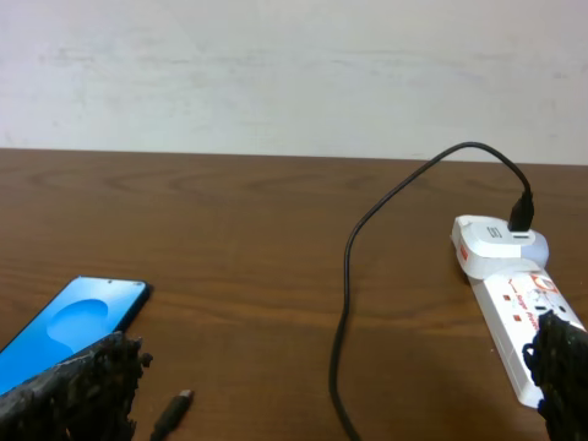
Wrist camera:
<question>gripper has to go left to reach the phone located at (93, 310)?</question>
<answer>yes</answer>
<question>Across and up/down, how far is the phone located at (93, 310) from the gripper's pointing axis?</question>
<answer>Left: 18.6 centimeters, then down: 12.9 centimeters.</answer>
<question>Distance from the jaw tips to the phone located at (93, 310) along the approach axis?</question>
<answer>18.6 centimeters.</answer>
